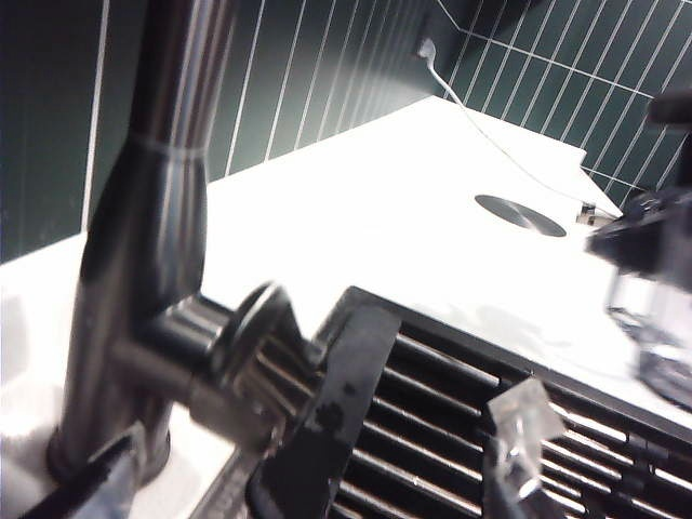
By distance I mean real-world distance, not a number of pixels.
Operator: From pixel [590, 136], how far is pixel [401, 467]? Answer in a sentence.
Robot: The distance is about 173.8 cm.
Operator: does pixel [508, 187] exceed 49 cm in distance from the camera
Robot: yes
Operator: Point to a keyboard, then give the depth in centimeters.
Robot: I can't answer that: there isn't a keyboard in the photo.
